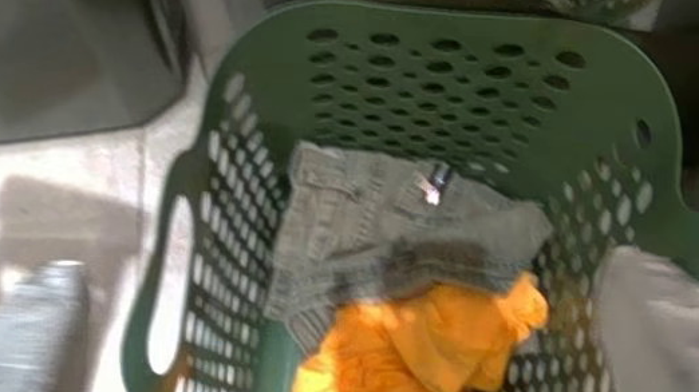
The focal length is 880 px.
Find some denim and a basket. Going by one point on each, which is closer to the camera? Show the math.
Denim: pixel (375, 244), depth ≈ 70.7 cm
Basket: pixel (518, 96), depth ≈ 62.5 cm
Depths: 62.5 < 70.7
Answer: basket
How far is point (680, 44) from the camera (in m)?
0.548
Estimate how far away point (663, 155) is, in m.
0.536
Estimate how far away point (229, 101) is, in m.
0.573
